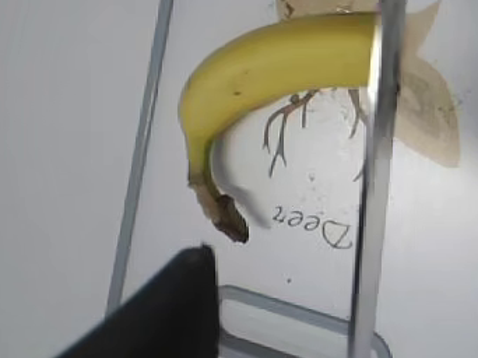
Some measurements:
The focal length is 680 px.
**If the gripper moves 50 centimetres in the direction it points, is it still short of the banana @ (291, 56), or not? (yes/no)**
No

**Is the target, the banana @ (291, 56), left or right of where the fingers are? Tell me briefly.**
Relative to the gripper, the banana @ (291, 56) is on the left.

